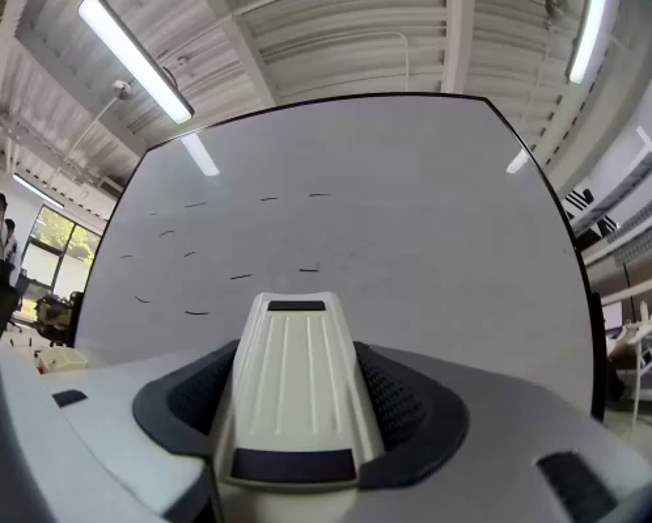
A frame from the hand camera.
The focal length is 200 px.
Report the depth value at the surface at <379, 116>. 41.0 centimetres
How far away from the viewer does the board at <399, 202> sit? 31.7 centimetres
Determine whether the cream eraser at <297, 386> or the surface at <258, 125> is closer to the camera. the cream eraser at <297, 386>
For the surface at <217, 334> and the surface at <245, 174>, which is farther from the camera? the surface at <245, 174>
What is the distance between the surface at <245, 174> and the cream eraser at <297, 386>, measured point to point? 42.3 centimetres
